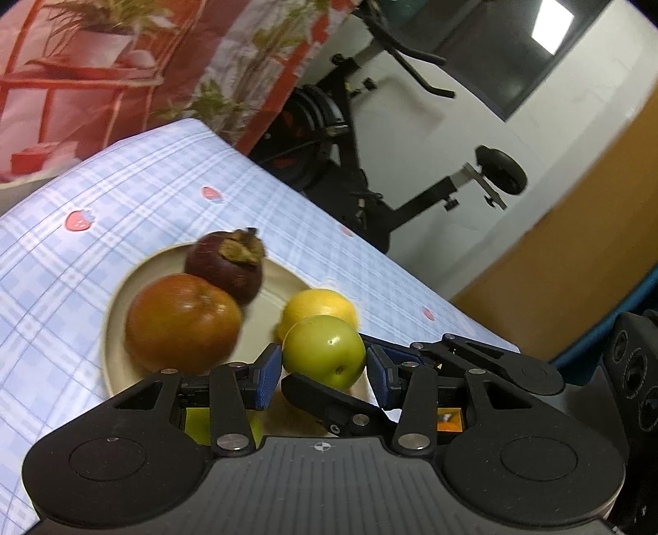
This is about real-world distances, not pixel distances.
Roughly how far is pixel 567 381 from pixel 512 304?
0.28 metres

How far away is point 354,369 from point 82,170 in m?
0.30

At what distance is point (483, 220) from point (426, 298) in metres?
0.91

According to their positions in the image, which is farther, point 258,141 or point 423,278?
point 423,278

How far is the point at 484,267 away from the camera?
1149mm

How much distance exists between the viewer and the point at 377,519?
0.04 meters

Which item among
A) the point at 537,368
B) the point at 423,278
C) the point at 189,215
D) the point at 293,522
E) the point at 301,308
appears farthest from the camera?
the point at 423,278

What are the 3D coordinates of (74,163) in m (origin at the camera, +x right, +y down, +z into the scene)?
(-0.612, -0.283, 0.530)

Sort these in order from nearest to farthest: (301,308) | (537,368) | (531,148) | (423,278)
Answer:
(537,368) → (301,308) → (531,148) → (423,278)

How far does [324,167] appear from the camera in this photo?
1134 mm

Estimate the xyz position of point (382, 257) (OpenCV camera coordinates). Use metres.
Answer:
(0.098, -0.034, 0.493)

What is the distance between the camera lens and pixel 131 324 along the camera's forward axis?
0.13 m

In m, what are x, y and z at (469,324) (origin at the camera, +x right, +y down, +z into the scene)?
(0.293, 0.091, 0.555)

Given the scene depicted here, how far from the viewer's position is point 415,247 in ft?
4.46

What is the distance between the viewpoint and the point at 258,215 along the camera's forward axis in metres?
0.35

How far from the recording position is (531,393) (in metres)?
0.13

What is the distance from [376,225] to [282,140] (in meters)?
0.50

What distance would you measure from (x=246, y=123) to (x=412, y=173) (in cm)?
72.7

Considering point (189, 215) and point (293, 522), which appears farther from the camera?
point (189, 215)

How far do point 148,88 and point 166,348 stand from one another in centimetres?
74.6

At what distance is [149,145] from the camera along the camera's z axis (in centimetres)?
30.4

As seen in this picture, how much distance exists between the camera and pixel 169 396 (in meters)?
0.07
